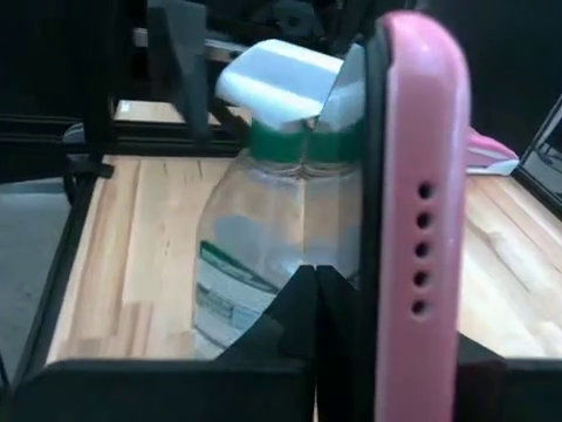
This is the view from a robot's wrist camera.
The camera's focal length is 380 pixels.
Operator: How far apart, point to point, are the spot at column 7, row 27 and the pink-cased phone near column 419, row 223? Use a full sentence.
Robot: distance from the spot at column 7, row 27 to the pink-cased phone near column 419, row 223 is roughly 0.606m
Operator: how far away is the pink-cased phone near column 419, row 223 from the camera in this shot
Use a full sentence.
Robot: The pink-cased phone near column 419, row 223 appears at a camera distance of 0.044m.
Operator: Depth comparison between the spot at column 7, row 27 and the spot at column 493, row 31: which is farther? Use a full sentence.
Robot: Of the pair the spot at column 7, row 27 and the spot at column 493, row 31, the one farther out is the spot at column 493, row 31.
